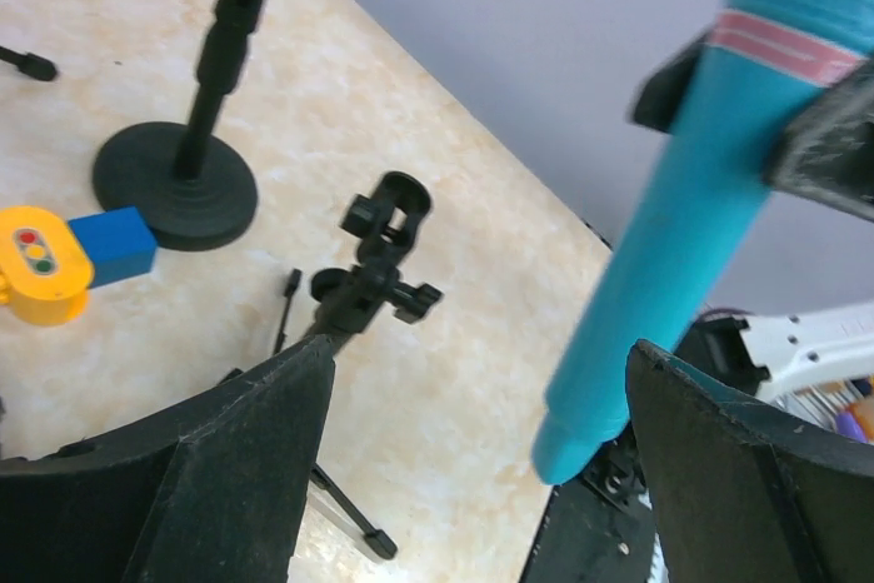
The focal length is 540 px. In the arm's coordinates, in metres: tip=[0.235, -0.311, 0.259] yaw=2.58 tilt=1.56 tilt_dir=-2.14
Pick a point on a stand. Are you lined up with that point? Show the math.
Stand: at (168, 169)
Spot straight below the gripper: (245, 545)
Error right in the image ≈ -0.122 m
Error up in the image ≈ 0.227 m
Image right, in the arm's axes = (cos(yaw), sin(yaw)) = (cos(2.58), sin(2.58)) = (-0.846, 0.533)
Image up, in the arm's axes = (-sin(yaw), cos(yaw)) = (-0.533, -0.846)
Move = error right · image right + error up · image up = -0.122 · (-0.846, 0.533) + 0.227 · (-0.533, -0.846) = (-0.018, -0.257) m
New position = tip + move = (0.235, -0.311) + (-0.018, -0.257) = (0.217, -0.568) m
Length of the move = √((-0.018)² + (-0.257)²) = 0.258 m
Lined up (within 0.02 m)? 0.258 ≥ 0.02, so no
